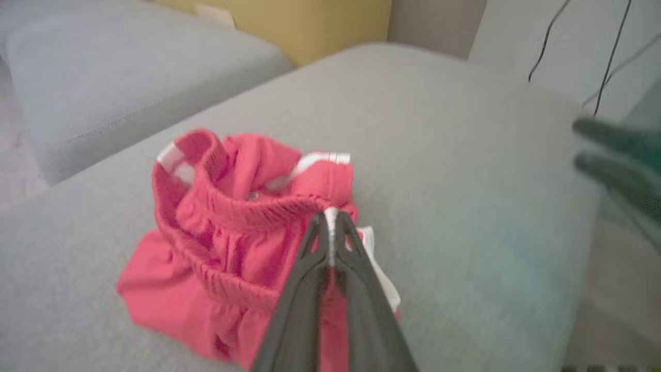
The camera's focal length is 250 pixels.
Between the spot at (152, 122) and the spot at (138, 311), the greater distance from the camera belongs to the spot at (152, 122).
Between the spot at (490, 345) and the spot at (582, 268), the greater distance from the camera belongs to the spot at (582, 268).
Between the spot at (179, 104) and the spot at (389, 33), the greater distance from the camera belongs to the spot at (389, 33).
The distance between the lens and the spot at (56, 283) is 19.0 cm.
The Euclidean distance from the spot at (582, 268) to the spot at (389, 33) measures 78.8 cm.
